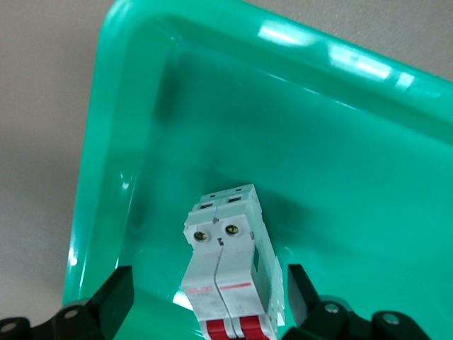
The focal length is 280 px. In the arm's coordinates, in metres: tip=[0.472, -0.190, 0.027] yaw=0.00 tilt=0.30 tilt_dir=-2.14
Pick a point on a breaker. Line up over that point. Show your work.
Breaker: at (231, 285)
Going straight down, the gripper lands at: (210, 270)
Gap right in the picture ≈ 0.017 m
Gap up in the picture ≈ 0.020 m (measured in the arm's xy plane; from this camera angle, the point appears below the landing spot)
Picture right, in the arm's axes = (cos(yaw), sin(yaw)) = (cos(0.00), sin(0.00)) = (1.000, 0.000)
Picture up, in the arm's axes = (-sin(yaw), cos(yaw)) = (0.000, 1.000)
Move = gap right · picture right + gap up · picture up = 0.017 · (1.000, 0.000) + 0.020 · (0.000, 1.000) = (0.017, 0.020) m
Target = tip + move = (0.472, -0.190) + (0.017, 0.020) = (0.489, -0.170) m
Length of the move = √(0.017² + 0.020²) = 0.026 m
Lined up before the move (within 0.02 m)? 0.026 ≥ 0.02, so no
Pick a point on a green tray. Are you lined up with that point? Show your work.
Green tray: at (217, 95)
Going straight down, the gripper lands at: (210, 270)
Gap right in the picture ≈ 0.001 m
Gap up in the picture ≈ 0.098 m
Picture right, in the arm's axes = (cos(yaw), sin(yaw)) = (cos(0.00), sin(0.00)) = (1.000, 0.000)
Picture up, in the arm's axes = (-sin(yaw), cos(yaw)) = (0.000, 1.000)
Move = gap right · picture right + gap up · picture up = 0.001 · (1.000, 0.000) + 0.098 · (0.000, 1.000) = (0.001, 0.098) m
Target = tip + move = (0.472, -0.190) + (0.001, 0.098) = (0.473, -0.092) m
Length of the move = √(0.001² + 0.098²) = 0.098 m
Lined up (within 0.02 m)? 0.098 ≥ 0.02, so no
